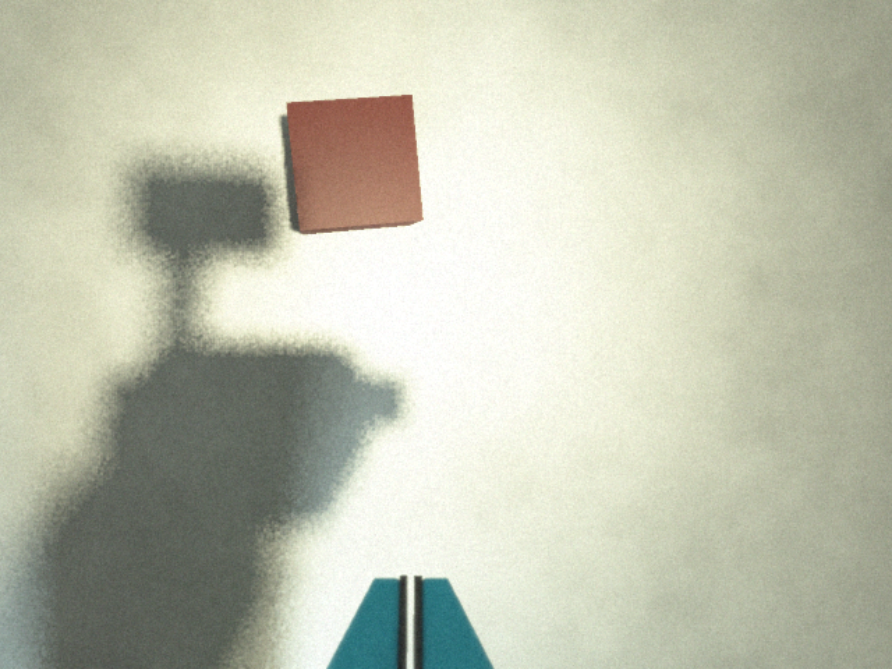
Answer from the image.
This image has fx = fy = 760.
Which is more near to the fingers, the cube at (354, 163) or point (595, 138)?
the cube at (354, 163)

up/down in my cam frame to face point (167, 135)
up

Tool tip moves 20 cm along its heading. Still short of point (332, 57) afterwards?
yep

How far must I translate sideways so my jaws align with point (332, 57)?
left by 3.5 cm

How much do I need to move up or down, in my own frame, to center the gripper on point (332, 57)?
up by 4.5 cm

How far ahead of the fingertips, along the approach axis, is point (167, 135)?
about 24.8 cm

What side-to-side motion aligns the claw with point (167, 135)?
left by 10.3 cm

